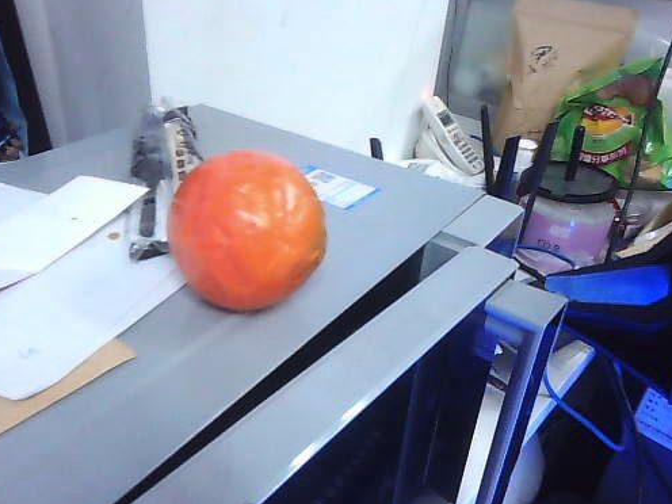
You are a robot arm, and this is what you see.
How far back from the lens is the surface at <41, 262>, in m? 0.331 m from the camera.
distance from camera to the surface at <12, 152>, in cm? 59.8 cm or so.
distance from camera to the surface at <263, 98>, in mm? Looks like 780 mm.
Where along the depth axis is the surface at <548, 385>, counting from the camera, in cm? Somewhere near 67.4 cm.
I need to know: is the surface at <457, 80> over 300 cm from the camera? Nope.
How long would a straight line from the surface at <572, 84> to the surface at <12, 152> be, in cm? I'd say 80.9 cm.
